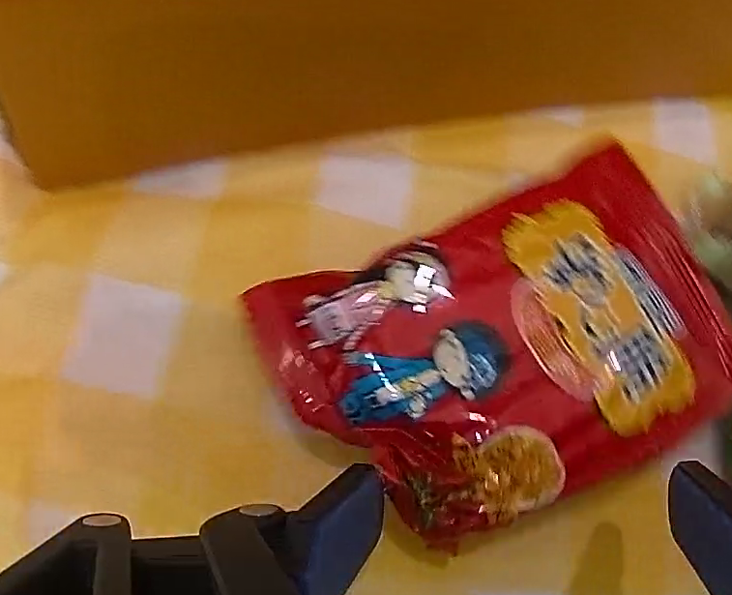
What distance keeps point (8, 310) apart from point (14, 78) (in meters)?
0.06

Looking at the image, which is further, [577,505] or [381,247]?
[381,247]

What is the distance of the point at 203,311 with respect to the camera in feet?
0.63

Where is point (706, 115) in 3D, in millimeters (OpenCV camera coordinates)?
(130, -72, 253)

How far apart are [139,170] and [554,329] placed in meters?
0.13

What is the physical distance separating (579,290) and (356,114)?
0.282 feet

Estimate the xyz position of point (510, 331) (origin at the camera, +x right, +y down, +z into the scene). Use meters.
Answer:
(0.034, 0.008, 0.168)

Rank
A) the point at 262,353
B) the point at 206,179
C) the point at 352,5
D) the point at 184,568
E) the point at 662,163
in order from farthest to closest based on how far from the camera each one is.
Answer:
the point at 662,163, the point at 206,179, the point at 262,353, the point at 352,5, the point at 184,568

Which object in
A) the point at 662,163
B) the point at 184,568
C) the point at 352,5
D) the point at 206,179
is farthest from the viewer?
the point at 662,163

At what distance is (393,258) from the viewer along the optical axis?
176 millimetres

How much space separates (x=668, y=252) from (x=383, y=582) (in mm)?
115

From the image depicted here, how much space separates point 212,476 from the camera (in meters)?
0.17

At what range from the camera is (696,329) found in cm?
17.6

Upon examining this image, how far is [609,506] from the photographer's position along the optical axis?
7.25 inches

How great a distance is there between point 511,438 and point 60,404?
0.378 ft

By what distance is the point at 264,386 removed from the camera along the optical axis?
186 millimetres

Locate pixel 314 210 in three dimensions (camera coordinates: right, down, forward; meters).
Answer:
(-0.015, -0.025, 0.209)

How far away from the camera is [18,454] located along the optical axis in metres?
0.17

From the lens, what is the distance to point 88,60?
0.16m

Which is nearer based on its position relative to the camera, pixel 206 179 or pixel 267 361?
pixel 267 361

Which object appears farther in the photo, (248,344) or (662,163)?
(662,163)

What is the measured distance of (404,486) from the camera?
0.16 metres

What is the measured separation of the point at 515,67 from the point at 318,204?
7.3cm
